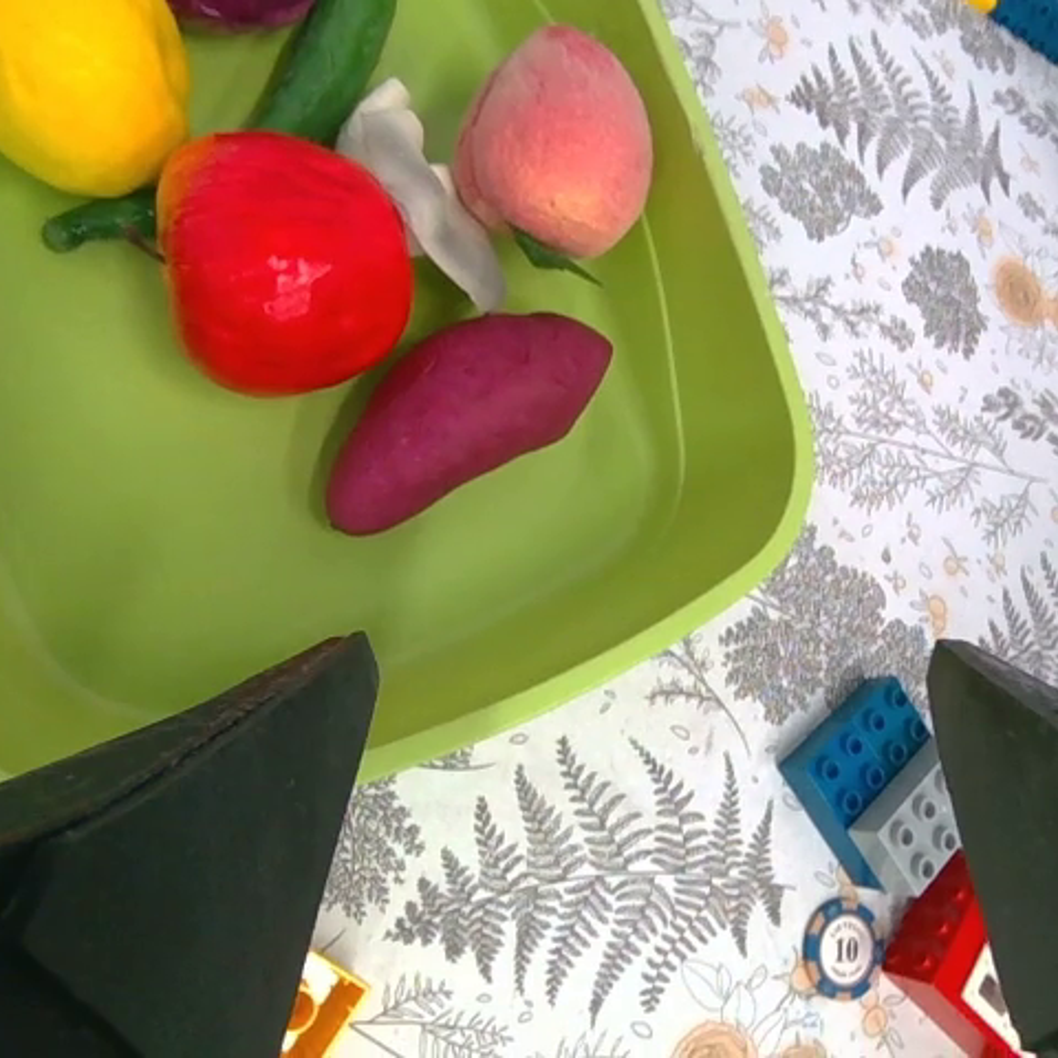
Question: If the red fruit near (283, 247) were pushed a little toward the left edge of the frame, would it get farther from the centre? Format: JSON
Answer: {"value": "yes"}

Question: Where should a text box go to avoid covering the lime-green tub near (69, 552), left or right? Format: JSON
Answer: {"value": "right"}

